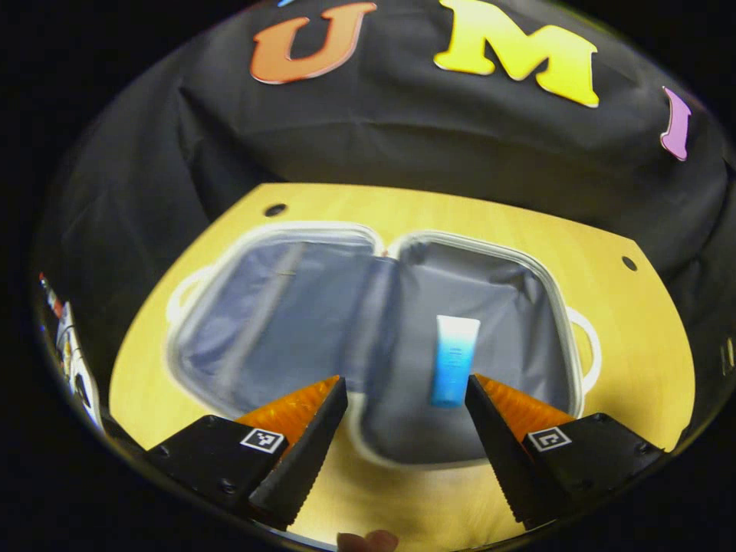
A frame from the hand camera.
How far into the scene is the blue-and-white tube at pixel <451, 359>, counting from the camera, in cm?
Roughly 22.9 centimeters from the viewpoint.

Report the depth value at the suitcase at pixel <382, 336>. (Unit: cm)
Somewhere near 21.1 centimeters.

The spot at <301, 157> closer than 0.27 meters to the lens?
No.

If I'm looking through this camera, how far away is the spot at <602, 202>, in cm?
Approximately 35.6 centimeters.

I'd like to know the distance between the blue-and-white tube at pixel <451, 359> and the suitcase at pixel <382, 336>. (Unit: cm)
~8.4 centimeters

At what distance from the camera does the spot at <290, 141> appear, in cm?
48.2 centimeters, roughly.

